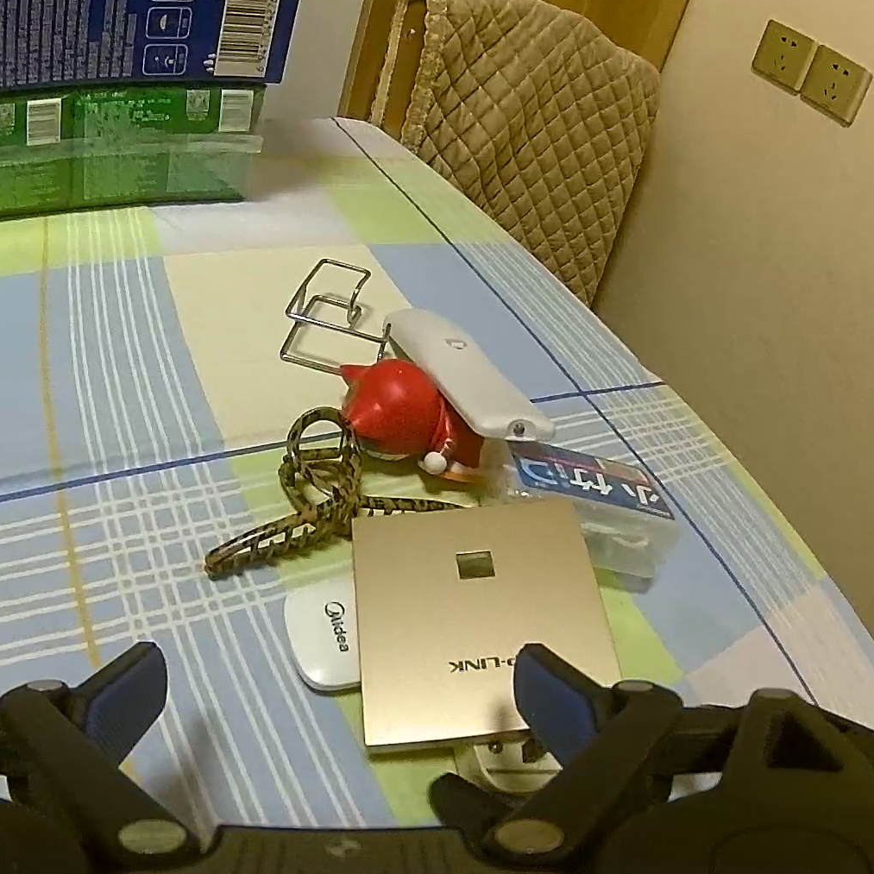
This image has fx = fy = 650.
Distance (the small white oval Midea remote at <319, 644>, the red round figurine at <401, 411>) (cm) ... 11
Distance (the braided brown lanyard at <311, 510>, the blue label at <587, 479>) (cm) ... 12
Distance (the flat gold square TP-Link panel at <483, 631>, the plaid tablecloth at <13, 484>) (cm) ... 20
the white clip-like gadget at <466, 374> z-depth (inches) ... 11
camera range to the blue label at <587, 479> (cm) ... 26
